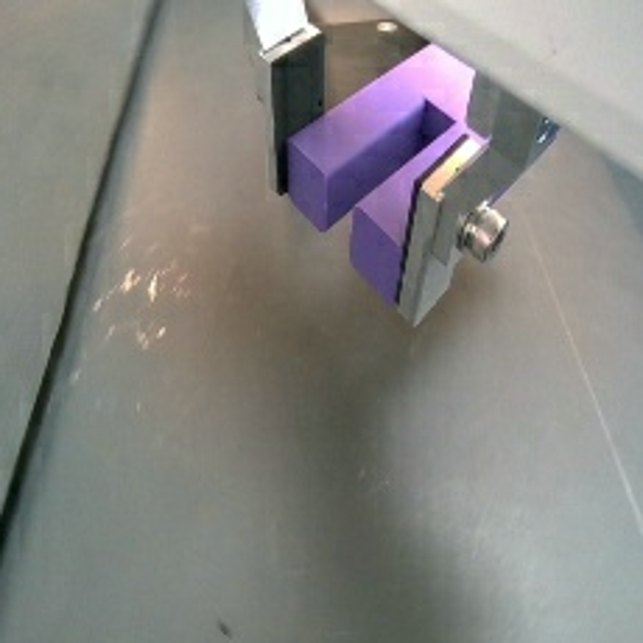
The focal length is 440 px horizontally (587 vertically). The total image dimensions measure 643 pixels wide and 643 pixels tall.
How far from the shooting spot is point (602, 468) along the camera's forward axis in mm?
178

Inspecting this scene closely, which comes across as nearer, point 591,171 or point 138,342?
point 138,342

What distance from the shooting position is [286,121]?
5.93 inches

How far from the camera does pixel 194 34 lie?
367 millimetres

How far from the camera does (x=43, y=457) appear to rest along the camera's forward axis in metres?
0.193

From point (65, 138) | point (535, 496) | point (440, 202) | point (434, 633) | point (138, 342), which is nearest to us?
point (440, 202)

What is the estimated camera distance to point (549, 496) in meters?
0.174

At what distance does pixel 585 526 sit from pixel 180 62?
0.353 meters

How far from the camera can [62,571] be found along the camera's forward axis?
17.0 cm

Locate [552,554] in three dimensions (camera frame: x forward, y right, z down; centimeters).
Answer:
(16.4, 8.7, 6.6)

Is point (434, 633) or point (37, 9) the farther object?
point (37, 9)

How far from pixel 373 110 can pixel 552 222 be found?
0.138 metres

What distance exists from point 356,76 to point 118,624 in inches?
11.04

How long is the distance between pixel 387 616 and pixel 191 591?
73 mm

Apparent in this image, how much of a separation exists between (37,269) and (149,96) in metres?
0.153

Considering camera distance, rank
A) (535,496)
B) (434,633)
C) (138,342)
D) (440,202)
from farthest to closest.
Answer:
1. (138,342)
2. (535,496)
3. (434,633)
4. (440,202)

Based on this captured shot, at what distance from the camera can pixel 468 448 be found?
0.185 meters

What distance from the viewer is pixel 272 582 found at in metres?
0.165

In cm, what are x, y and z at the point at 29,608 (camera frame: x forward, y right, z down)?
(16.4, -11.0, 8.1)

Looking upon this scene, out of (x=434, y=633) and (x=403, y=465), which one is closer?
(x=434, y=633)

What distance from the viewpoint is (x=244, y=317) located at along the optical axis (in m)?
0.224

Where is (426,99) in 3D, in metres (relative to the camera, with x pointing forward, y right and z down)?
(0.169, 0.041, -0.065)

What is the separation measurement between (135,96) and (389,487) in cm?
28.6
